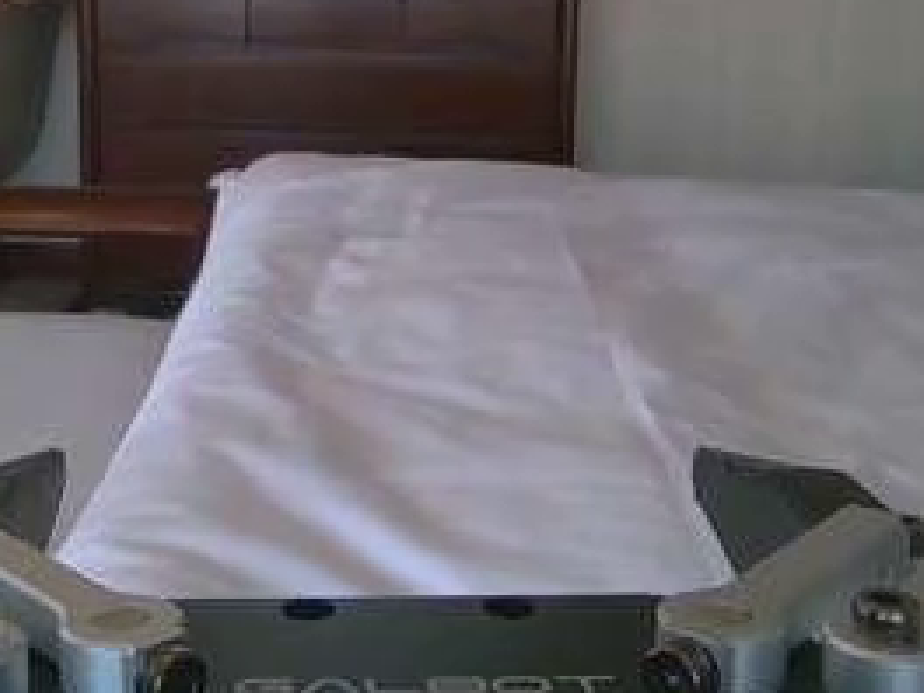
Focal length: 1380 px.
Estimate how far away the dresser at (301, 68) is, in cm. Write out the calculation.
Real span: about 112.5 cm
Opposite edges: (82, 68), (575, 68)
Apparent span = 575 - 82 = 493 px
Depth = focal length * real span / apparent span = 1380 * 112.5 / 493 = 314.9 cm
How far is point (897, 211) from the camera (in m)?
1.464
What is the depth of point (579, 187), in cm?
150.5
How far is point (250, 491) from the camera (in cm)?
68.7
